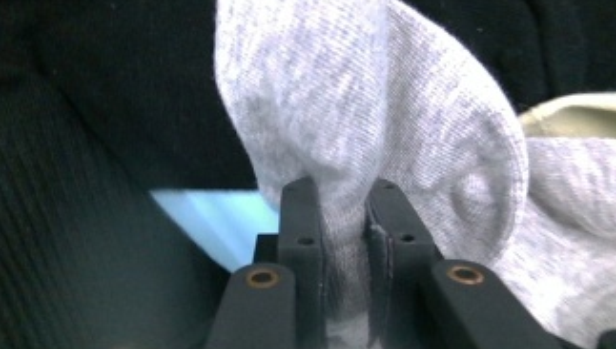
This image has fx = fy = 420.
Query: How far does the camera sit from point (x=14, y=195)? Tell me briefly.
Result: 100 mm, roughly.
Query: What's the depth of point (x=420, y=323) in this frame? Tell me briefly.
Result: Roughly 76 mm.
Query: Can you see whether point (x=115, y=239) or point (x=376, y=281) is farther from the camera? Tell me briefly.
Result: Point (x=115, y=239), by depth.
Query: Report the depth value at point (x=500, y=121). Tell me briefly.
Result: Somewhere near 81 mm.
